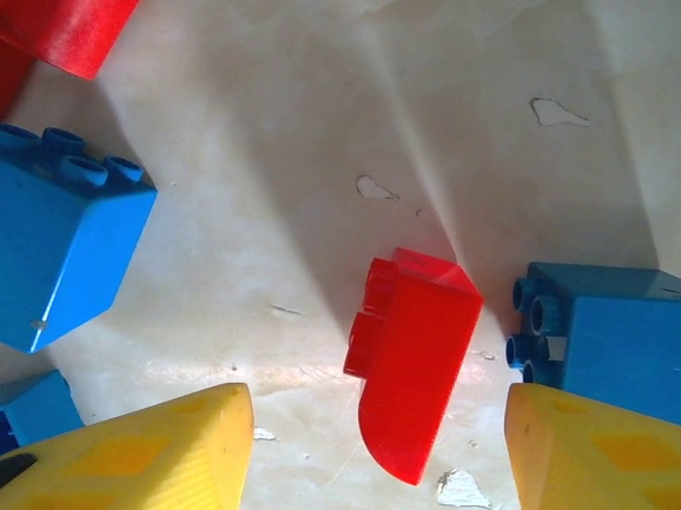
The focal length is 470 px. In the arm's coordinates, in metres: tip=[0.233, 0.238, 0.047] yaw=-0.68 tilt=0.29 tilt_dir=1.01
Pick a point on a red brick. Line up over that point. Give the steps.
Red brick: pixel (412, 357)
Spot straight below the gripper: (381, 385)
Gap right in the picture ≈ 0.007 m
Gap up in the picture ≈ 0.007 m
Picture right, in the arm's axes = (cos(yaw), sin(yaw)) = (cos(-0.68), sin(-0.68)) = (0.778, -0.629)
Picture up, in the arm's axes = (-sin(yaw), cos(yaw)) = (0.629, 0.778)
Move = gap right × picture right + gap up × picture up = 0.007 × (0.778, -0.629) + 0.007 × (0.629, 0.778) = (0.010, 0.001) m
New position = tip + move = (0.233, 0.238) + (0.010, 0.001) = (0.243, 0.239) m
Length of the move = √(0.010² + 0.001²) = 0.010 m
Lined up before the move (within 0.02 m)? 0.010 < 0.02, so yes
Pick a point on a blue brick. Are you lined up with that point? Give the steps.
Blue brick: pixel (636, 339)
Spot straight below the gripper: (381, 385)
Gap right in the picture ≈ 0.056 m
Gap up in the picture ≈ 0.010 m
Picture right, in the arm's axes = (cos(yaw), sin(yaw)) = (cos(-0.68), sin(-0.68)) = (0.778, -0.629)
Picture up, in the arm's axes = (-sin(yaw), cos(yaw)) = (0.629, 0.778)
Move = gap right × picture right + gap up × picture up = 0.056 × (0.778, -0.629) + 0.010 × (0.629, 0.778) = (0.050, -0.027) m
New position = tip + move = (0.233, 0.238) + (0.050, -0.027) = (0.283, 0.211) m
Length of the move = √(0.050² + (-0.027)²) = 0.057 m
Lined up (within 0.02 m)? 0.057 ≥ 0.02, so no
